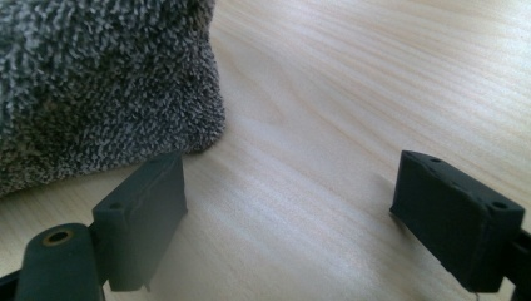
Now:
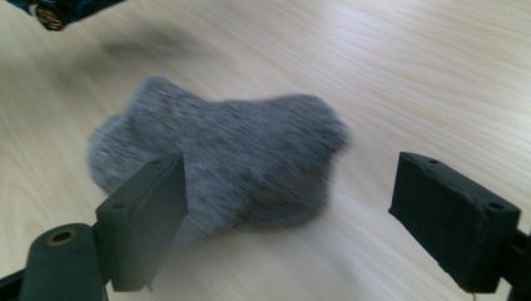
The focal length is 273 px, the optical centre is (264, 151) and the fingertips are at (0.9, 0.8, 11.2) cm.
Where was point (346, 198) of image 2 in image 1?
[249, 121]
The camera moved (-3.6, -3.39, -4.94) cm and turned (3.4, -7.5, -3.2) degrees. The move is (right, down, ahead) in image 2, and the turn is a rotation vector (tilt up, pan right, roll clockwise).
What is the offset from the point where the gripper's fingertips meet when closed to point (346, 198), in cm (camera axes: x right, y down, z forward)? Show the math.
In image 1: (249, 121)
Lens distortion: small
Corrected for the turn = (249, 121) rotated by (-3.4, 7.5, 3.2) degrees = (286, 137)
Disparity in y = 137 − 198 = -61 px
Pixels from centre = 137 − 151 = -14 px
Depth = (focal length × move down − pixels from centre × move ahead) / disparity = (273 × (-3.39) − (-14) × (-4.94)) / (-61) = (-925.47 − 69.16) / (-61) = -994.63 / (-61) = 16.3 cm
Right of the camera = (x − centre x) × depth / focal length = (346 − 264) × 16.3 / 273 = 4.9 cm
Down from the camera = (y − centre y) × depth / focal length = (198 − 151) × 16.3 / 273 = 2.8 cm
From the fingertips = (right, down, depth) − fingertips = (4.9, 2.8, 16.3) − (0.9, 0.8, 11.2) = (4.0, 2.0, 5.1) cm
Between the fingers? no
